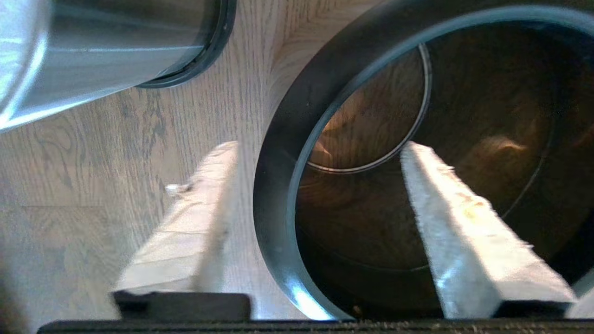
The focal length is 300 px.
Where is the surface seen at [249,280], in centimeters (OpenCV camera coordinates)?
(-9.3, 21.5, 57.0)

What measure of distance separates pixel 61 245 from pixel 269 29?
20.24 inches

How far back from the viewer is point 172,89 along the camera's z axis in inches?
17.28

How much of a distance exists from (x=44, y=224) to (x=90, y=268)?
109 millimetres

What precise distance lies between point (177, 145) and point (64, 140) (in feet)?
0.56

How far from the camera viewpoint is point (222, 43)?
0.41 meters

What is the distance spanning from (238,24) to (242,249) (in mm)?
371

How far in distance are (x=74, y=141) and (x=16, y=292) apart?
346mm

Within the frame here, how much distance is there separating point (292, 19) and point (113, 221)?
1.447ft

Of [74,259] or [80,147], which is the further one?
[74,259]

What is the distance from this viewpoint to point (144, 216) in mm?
514

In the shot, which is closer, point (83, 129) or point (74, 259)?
point (83, 129)

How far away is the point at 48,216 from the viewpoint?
0.50 meters

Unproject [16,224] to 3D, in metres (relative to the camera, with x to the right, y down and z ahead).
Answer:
(-0.480, 0.095, 0.503)

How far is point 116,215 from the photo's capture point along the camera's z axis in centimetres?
51.0

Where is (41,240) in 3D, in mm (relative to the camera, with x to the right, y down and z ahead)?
(-450, 128, 519)

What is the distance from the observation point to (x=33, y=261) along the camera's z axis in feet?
1.75

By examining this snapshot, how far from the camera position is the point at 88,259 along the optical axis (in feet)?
1.77

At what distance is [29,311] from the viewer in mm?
577

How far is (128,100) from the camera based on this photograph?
0.44 m
